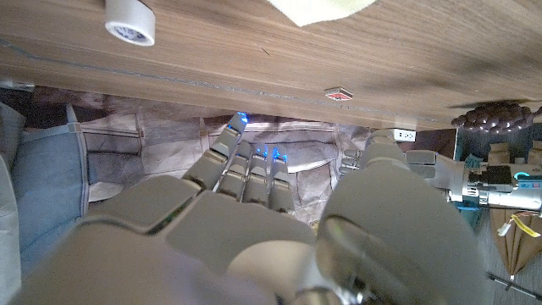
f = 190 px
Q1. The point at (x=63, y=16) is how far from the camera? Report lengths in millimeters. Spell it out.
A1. two hundred fourteen millimetres

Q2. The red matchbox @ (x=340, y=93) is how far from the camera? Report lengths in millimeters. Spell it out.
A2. three hundred eighty-five millimetres

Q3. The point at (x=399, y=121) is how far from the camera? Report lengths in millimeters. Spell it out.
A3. six hundred ninety-seven millimetres

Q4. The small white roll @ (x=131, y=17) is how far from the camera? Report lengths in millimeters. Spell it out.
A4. one hundred eighty-one millimetres

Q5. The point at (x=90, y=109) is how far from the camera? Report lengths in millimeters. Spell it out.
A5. five hundred sixty-six millimetres

